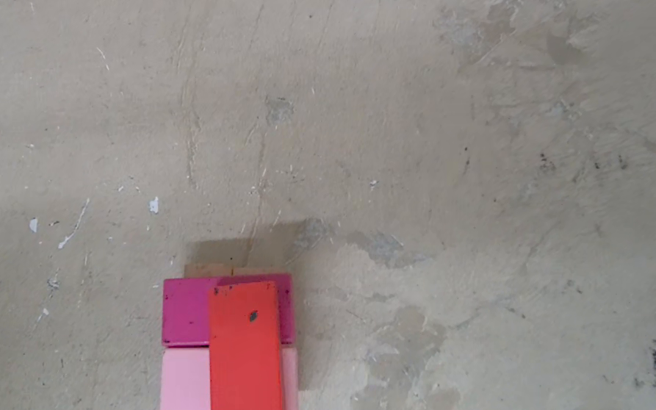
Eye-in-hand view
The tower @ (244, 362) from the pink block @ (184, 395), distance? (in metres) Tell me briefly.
Roughly 0.035 metres in a straight line.
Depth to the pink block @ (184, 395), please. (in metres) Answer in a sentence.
It's roughly 0.210 metres from the lens.
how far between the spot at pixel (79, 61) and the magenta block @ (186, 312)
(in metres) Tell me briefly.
About 0.174 metres apart.
